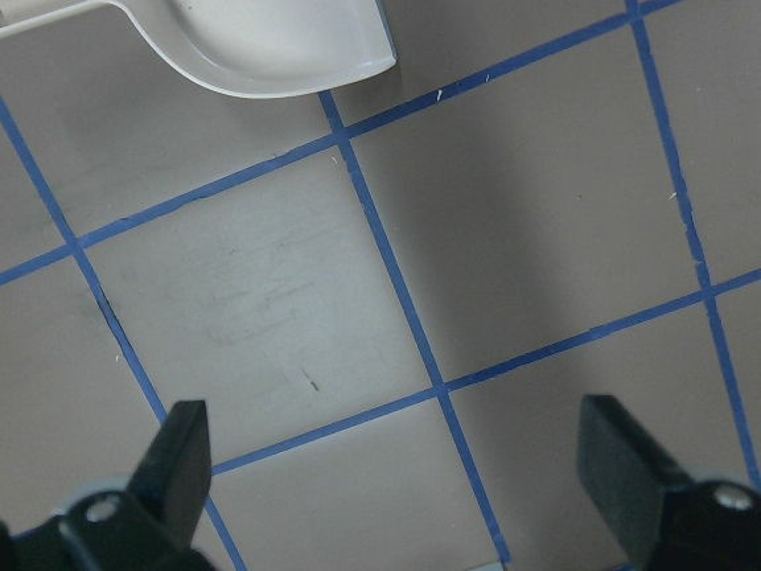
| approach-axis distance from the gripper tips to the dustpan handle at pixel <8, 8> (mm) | 263 |
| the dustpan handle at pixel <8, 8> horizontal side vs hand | left |
